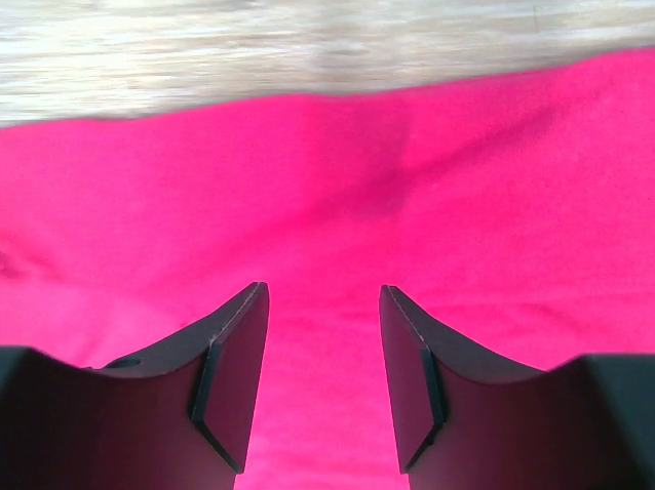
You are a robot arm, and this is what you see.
**Question:** Which one is more in the foreground, the surface at (604, 119) or the surface at (203, 45)?
**Answer:** the surface at (604, 119)

**Question:** camera to the surface at (155, 278) distance pls
**Answer:** approximately 0.244 m

**Question:** camera to the surface at (462, 350) distance pls
**Answer:** approximately 0.083 m

**Question:** How far from the camera would you say the surface at (430, 413) is?
**Answer:** approximately 0.074 m

**Question:** Depth estimate for the surface at (300, 242), please.
**Answer:** approximately 0.215 m

**Question:** From the camera, how far is the surface at (113, 256)?
**Answer:** approximately 0.248 m

